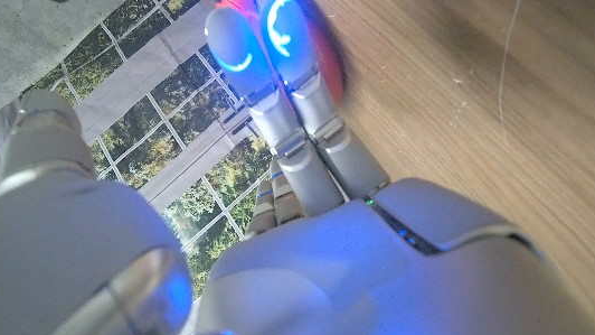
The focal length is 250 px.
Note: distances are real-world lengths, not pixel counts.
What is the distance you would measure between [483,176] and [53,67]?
4.049 ft

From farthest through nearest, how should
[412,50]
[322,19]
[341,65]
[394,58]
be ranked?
[341,65], [322,19], [394,58], [412,50]

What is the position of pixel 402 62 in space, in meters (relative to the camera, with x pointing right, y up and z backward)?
(0.078, 0.073, -0.193)

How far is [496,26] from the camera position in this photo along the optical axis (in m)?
0.124

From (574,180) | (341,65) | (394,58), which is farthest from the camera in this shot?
(341,65)

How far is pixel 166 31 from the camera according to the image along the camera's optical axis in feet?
2.651

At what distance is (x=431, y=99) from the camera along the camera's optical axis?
0.192 metres

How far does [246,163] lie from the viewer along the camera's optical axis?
67.3 cm

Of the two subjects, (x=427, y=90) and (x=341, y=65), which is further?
(x=341, y=65)

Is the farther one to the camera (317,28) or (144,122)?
(144,122)

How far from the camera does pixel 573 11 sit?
100mm

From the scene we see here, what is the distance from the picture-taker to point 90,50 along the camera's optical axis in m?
0.830

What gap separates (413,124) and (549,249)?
122 mm

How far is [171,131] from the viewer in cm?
72.0

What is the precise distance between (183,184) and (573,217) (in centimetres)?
70.4

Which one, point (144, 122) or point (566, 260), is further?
point (144, 122)

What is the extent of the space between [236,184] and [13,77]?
0.883 m

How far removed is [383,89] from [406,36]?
6.4cm

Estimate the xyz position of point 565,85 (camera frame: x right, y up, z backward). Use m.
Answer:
(0.117, 0.033, -0.117)

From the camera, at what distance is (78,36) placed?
844 mm

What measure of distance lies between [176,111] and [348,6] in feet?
2.196

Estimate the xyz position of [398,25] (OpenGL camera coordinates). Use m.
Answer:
(0.068, 0.089, -0.173)

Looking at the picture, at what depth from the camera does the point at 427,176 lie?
10.48 inches
